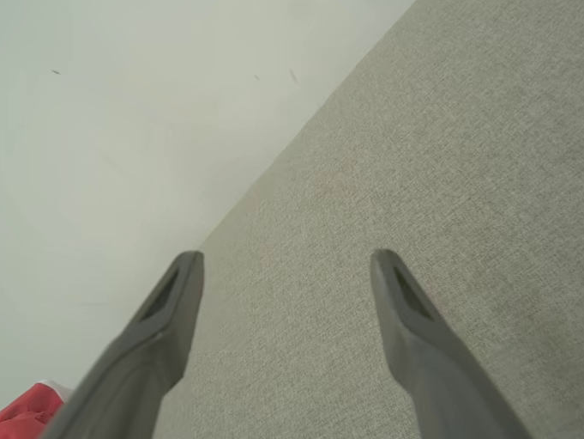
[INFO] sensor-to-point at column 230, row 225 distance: 0.44 m
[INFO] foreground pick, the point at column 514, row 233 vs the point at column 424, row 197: the point at column 514, row 233
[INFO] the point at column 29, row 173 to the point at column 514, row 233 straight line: 0.64 m
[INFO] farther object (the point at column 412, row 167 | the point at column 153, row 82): the point at column 153, row 82
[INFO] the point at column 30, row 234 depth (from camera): 0.67 m
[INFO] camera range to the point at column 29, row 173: 0.60 m
